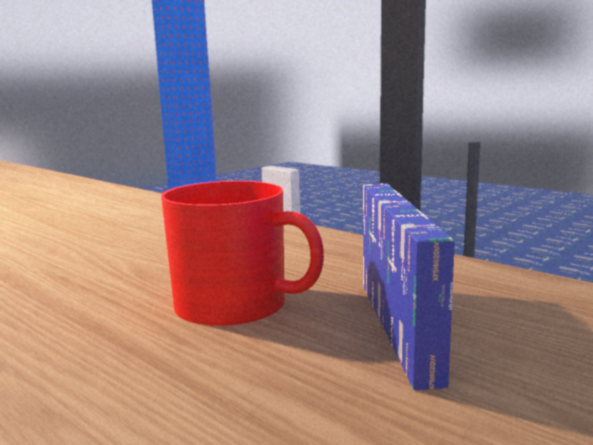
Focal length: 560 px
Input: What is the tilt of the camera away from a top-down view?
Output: 75 degrees
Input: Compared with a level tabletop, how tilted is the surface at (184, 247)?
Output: 89 degrees
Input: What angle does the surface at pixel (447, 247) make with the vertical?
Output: 0 degrees
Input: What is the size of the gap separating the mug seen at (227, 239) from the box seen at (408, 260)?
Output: 3.8 centimeters
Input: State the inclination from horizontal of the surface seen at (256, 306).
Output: 89 degrees
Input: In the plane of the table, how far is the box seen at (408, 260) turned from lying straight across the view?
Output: 87 degrees
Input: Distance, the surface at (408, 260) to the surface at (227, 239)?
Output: 13.2 centimeters
